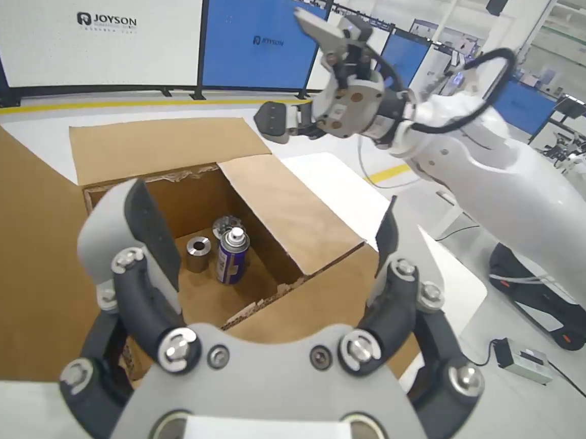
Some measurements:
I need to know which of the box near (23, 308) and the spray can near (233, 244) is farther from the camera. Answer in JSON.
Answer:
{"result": "spray can"}
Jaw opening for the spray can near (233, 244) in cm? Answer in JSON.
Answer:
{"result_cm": 4.1}
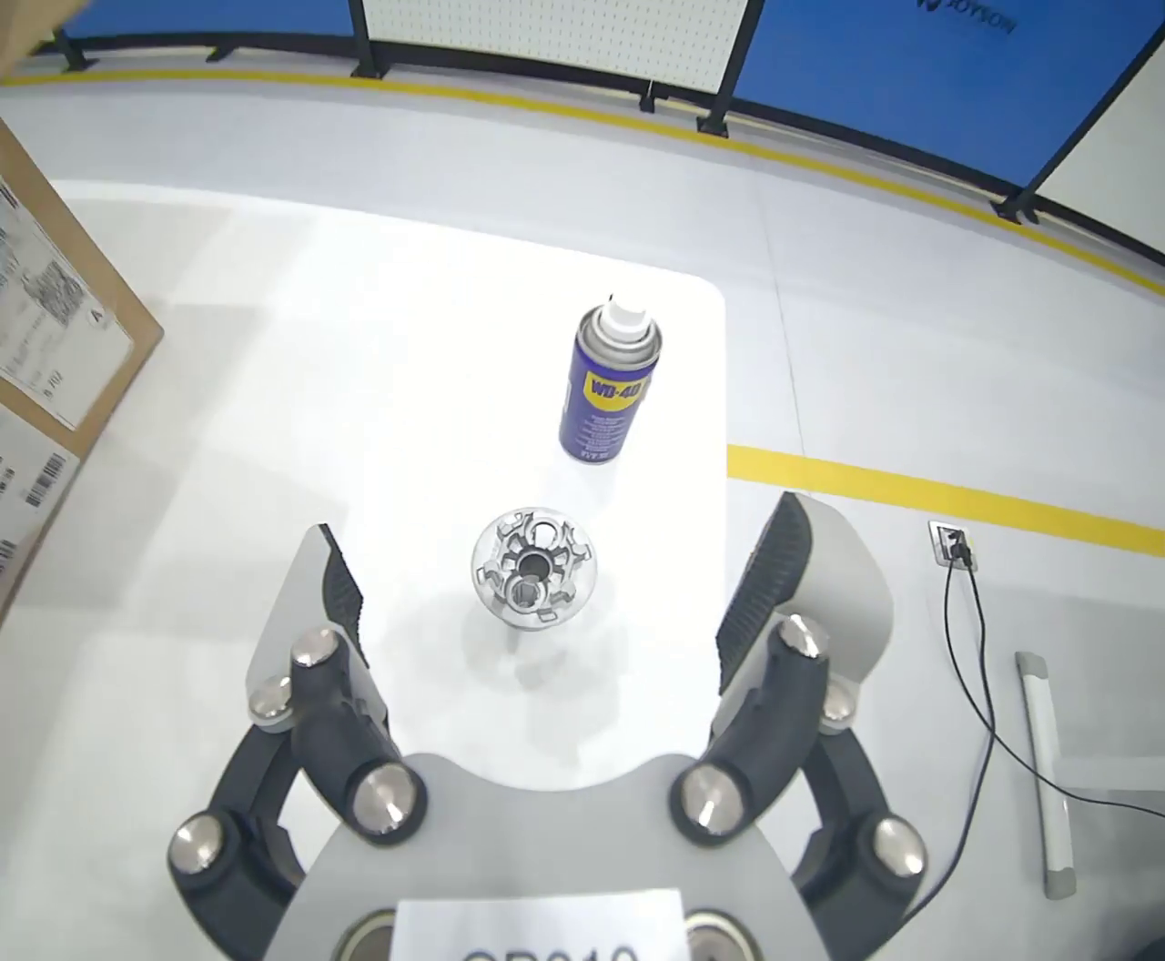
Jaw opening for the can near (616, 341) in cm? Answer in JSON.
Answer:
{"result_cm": 4.3}
